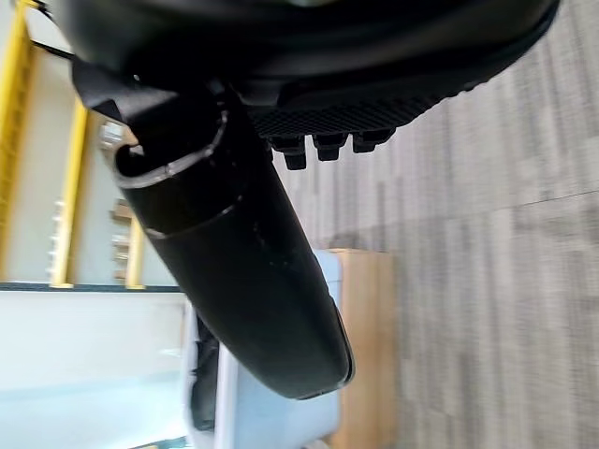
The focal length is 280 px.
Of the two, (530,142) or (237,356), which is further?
(530,142)

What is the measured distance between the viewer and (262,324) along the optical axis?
61 millimetres

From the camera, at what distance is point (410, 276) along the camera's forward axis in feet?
2.417

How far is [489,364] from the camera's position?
21.81 inches

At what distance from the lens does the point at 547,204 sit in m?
0.507

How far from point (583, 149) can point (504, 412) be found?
0.490 metres

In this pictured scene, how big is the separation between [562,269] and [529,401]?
240mm

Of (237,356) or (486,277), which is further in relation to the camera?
(486,277)

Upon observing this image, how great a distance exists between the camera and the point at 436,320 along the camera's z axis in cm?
65.8

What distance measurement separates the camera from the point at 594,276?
1.449ft

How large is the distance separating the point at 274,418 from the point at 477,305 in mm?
469

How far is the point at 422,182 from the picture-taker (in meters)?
0.742

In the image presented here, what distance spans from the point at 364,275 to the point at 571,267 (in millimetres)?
377

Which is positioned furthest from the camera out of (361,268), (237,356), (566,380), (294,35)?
(361,268)

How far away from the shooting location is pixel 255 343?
0.211ft

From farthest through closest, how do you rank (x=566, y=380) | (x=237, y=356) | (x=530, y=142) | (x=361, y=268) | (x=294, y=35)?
(x=361, y=268) > (x=530, y=142) > (x=566, y=380) > (x=237, y=356) > (x=294, y=35)

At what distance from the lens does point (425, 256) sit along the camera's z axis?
70.6 cm

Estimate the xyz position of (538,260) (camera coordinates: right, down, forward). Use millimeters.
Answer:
(435, 55, 509)

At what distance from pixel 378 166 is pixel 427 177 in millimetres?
186

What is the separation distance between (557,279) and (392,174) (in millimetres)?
463

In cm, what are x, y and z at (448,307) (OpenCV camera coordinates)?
(34.1, 17.4, 63.8)

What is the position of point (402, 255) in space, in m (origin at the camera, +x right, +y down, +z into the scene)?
(0.284, 0.069, 0.766)
